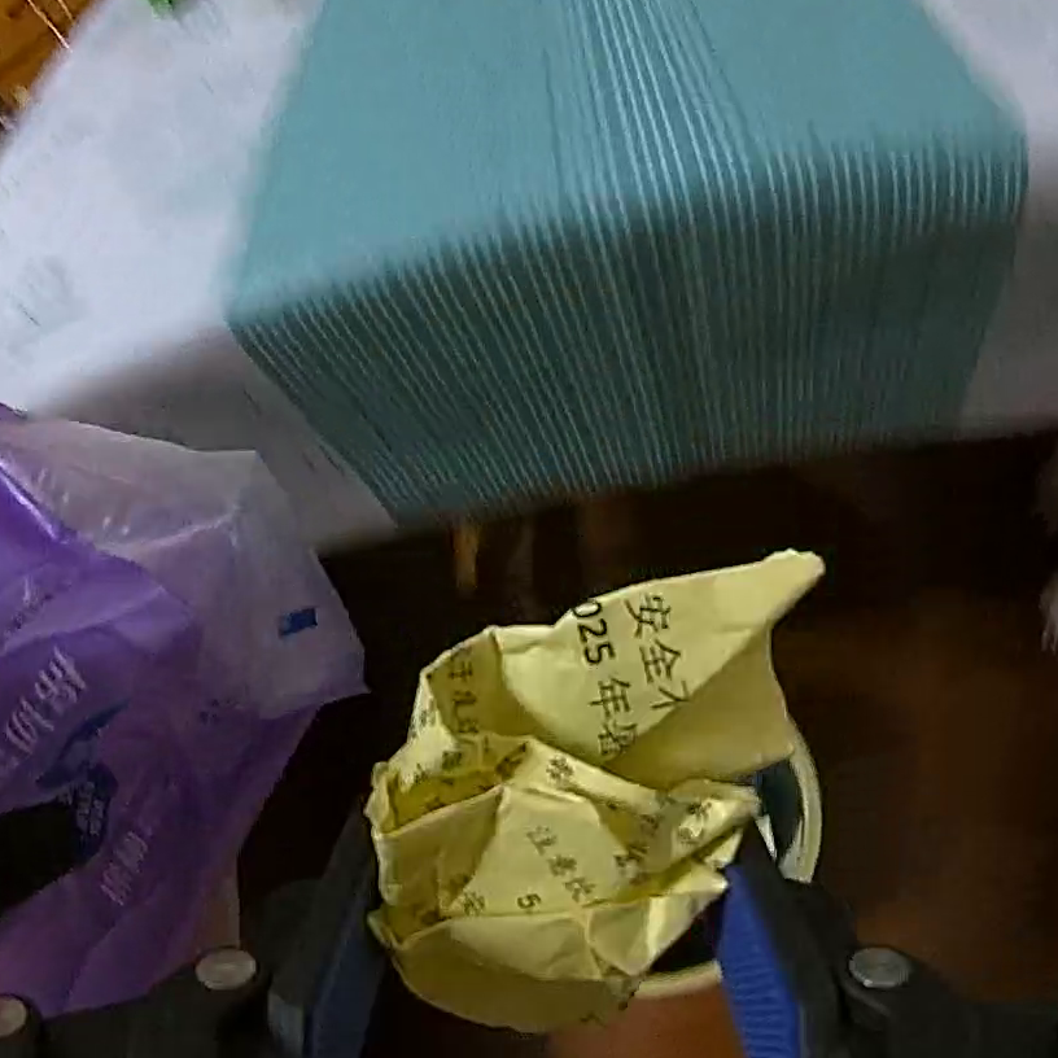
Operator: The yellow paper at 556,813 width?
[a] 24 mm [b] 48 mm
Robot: [b] 48 mm
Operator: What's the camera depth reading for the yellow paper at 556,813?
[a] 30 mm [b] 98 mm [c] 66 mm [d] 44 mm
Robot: [b] 98 mm
